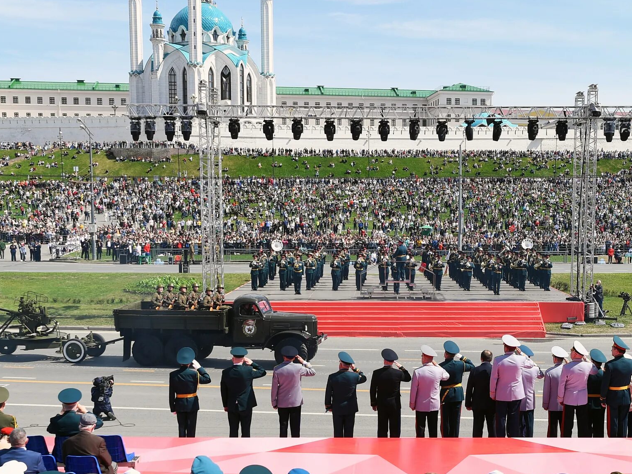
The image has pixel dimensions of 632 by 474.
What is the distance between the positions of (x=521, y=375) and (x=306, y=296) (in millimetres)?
22029

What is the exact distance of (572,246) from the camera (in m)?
36.1

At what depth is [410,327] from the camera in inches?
1218

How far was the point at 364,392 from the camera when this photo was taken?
2060cm

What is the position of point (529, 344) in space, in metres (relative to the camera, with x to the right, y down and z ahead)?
(7.00, 3.54, 27.50)

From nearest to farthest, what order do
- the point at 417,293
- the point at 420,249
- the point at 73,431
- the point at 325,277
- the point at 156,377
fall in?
the point at 73,431 < the point at 156,377 < the point at 417,293 < the point at 325,277 < the point at 420,249

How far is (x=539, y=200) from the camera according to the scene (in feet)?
227

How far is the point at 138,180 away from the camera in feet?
257

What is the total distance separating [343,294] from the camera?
121 ft

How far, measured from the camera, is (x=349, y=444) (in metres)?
13.9

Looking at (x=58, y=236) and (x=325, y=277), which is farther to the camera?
(x=58, y=236)

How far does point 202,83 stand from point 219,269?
22.0 ft

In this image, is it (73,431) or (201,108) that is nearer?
(73,431)

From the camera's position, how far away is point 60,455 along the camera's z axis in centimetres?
1048

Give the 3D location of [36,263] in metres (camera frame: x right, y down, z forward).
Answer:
(-15.90, 1.59, 49.99)

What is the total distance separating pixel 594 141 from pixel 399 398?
18.1 meters

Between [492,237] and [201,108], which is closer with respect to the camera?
[201,108]

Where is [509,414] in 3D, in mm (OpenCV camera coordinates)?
(3364, 3076, 14503)

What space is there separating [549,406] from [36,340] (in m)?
16.3

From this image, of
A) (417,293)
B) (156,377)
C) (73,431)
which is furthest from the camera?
(417,293)

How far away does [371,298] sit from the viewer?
35053 mm

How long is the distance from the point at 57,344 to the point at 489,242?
110 ft

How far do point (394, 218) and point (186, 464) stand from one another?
173 ft
